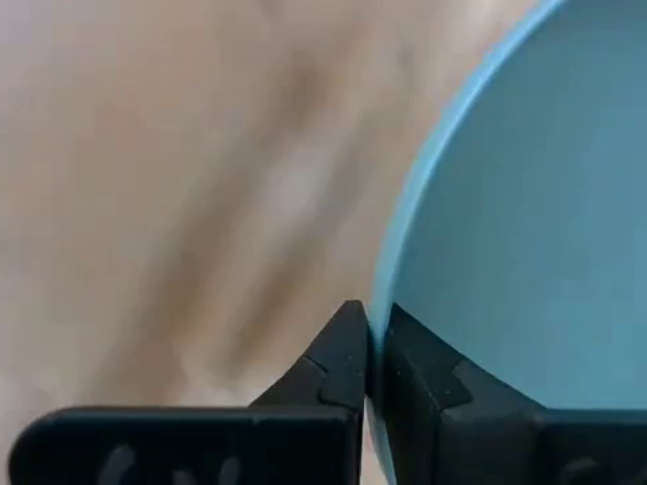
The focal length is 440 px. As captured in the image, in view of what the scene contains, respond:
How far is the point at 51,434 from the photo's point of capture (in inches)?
1.36

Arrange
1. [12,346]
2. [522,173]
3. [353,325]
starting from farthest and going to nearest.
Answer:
[12,346] → [522,173] → [353,325]

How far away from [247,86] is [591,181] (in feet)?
0.807

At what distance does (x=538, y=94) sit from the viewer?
106mm

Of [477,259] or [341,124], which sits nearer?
[477,259]

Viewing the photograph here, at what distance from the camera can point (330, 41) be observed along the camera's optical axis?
0.333 meters

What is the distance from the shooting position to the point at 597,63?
10.9 cm

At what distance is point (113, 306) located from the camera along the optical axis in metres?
0.270

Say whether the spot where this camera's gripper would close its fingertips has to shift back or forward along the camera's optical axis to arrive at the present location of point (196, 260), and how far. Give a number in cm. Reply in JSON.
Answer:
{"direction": "forward", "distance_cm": 17.8}

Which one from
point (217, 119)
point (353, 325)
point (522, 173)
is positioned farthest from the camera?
point (217, 119)

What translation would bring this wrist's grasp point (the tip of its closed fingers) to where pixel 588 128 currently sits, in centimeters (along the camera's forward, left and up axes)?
(0.7, -5.9, 5.1)

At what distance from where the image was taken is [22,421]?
0.249 m

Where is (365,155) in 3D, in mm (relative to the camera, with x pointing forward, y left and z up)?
(331, -32, 66)

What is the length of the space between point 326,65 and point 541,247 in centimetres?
25.4

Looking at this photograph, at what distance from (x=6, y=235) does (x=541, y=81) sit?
28.5 cm

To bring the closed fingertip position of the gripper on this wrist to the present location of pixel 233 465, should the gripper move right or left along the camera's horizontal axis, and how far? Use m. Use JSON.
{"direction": "left", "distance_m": 0.020}

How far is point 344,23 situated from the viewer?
0.338 meters

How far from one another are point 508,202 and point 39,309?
264 mm

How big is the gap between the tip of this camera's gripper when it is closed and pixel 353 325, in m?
0.022

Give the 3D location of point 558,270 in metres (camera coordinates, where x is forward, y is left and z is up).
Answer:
(0.129, -0.071, -0.008)

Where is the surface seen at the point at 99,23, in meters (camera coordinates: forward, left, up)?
(0.285, 0.146, 0.142)

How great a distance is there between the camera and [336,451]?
35mm

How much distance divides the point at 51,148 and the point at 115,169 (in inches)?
1.46

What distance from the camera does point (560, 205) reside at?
122 mm

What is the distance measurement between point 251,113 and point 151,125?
2.62 inches

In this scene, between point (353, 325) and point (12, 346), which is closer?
point (353, 325)
